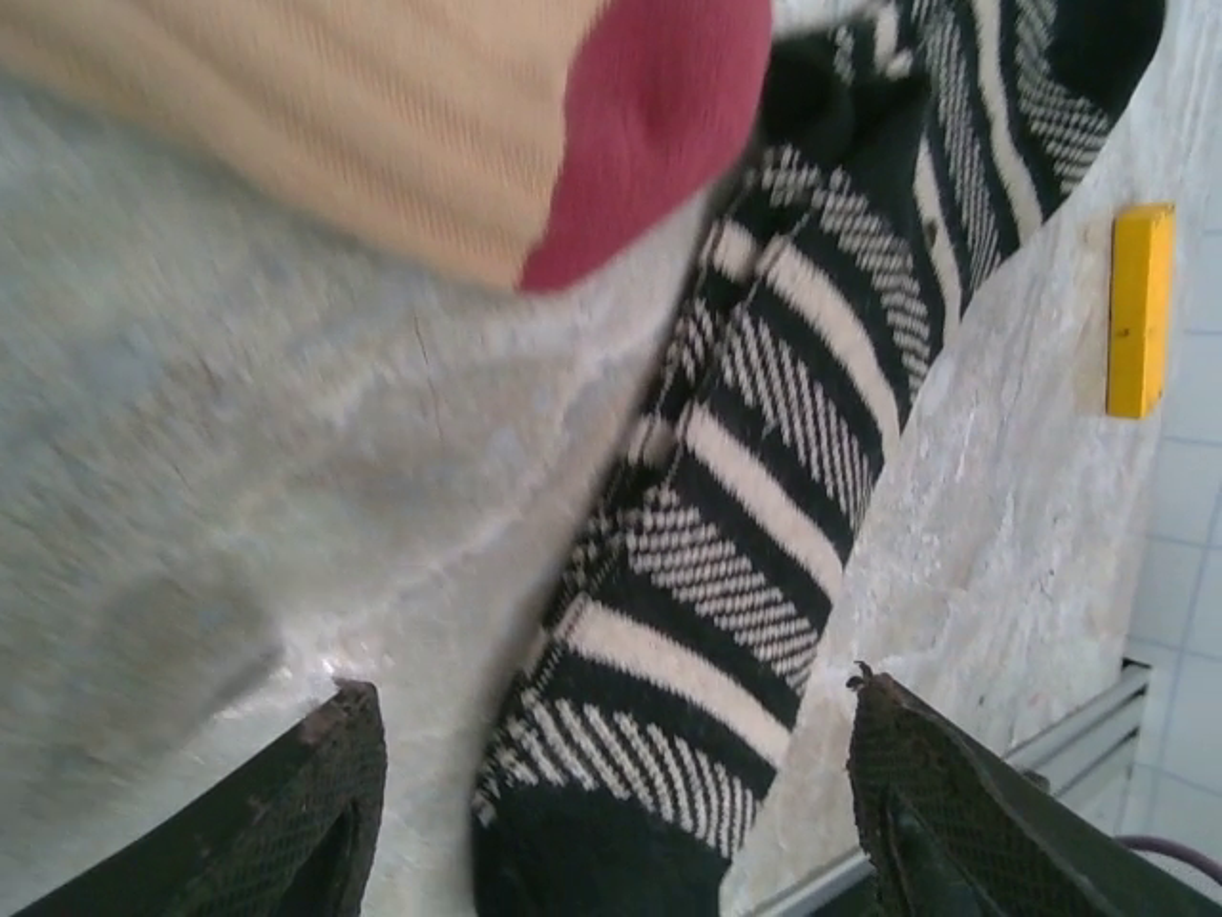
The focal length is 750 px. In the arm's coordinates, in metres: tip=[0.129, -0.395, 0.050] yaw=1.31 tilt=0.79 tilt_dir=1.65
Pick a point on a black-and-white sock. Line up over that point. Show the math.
Black-and-white sock: at (638, 746)
Where the gripper would land: (446, 617)
Gap right in the picture: about 0.033 m
Gap up in the picture: about -0.034 m
Picture right, in the arm's axes = (cos(yaw), sin(yaw)) = (cos(1.31), sin(1.31)) = (0.258, 0.966)
Picture up, in the arm's axes = (-sin(yaw), cos(yaw)) = (-0.966, 0.258)
Move = gap right * picture right + gap up * picture up = 0.033 * (0.258, 0.966) + (-0.034) * (-0.966, 0.258) = (0.041, 0.023) m
Target = tip + move = (0.129, -0.395) + (0.041, 0.023) = (0.170, -0.372) m
Distance to move = sqrt(0.041^2 + 0.023^2) = 0.047 m
Lined up before moving (within 0.02 m)? 0.047 >= 0.02, so no
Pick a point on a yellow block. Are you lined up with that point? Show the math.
Yellow block: at (1142, 249)
Where the gripper would land: (446, 617)
Gap right in the picture: about 0.329 m
Gap up in the picture: about 0.066 m
Picture right, in the arm's axes = (cos(yaw), sin(yaw)) = (cos(1.31), sin(1.31)) = (0.258, 0.966)
Picture up, in the arm's axes = (-sin(yaw), cos(yaw)) = (-0.966, 0.258)
Move = gap right * picture right + gap up * picture up = 0.329 * (0.258, 0.966) + 0.066 * (-0.966, 0.258) = (0.021, 0.335) m
Target = tip + move = (0.129, -0.395) + (0.021, 0.335) = (0.150, -0.060) m
Distance to move = sqrt(0.021^2 + 0.335^2) = 0.336 m
Lined up (within 0.02 m)? 0.336 >= 0.02, so no
